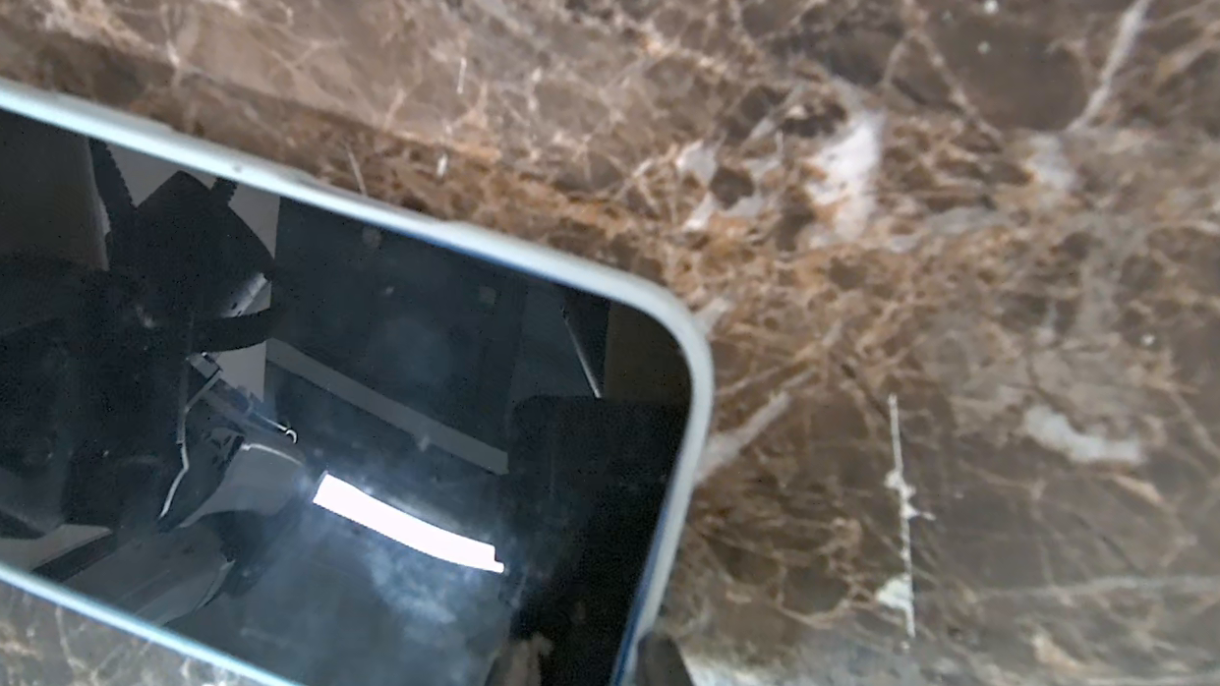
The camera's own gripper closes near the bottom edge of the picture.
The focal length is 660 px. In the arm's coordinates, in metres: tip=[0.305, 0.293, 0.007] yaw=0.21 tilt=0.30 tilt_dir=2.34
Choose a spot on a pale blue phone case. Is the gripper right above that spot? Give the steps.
Pale blue phone case: at (254, 172)
Going straight down, the gripper lands at: (585, 650)
Offset right in the picture: about -0.047 m
Offset up in the picture: about 0.066 m
Picture right, in the arm's axes = (cos(yaw), sin(yaw)) = (cos(0.21), sin(0.21)) = (0.978, 0.208)
Picture up, in the arm's axes = (-sin(yaw), cos(yaw)) = (-0.208, 0.978)
Move = offset right * picture right + offset up * picture up = -0.047 * (0.978, 0.208) + 0.066 * (-0.208, 0.978) = (-0.060, 0.055) m
Goal = tip + move = (0.305, 0.293) + (-0.060, 0.055) = (0.245, 0.348) m
Distance to move = sqrt((-0.060)^2 + 0.055^2) = 0.081 m
Lined up (within 0.02 m)? 0.081 >= 0.02, so no
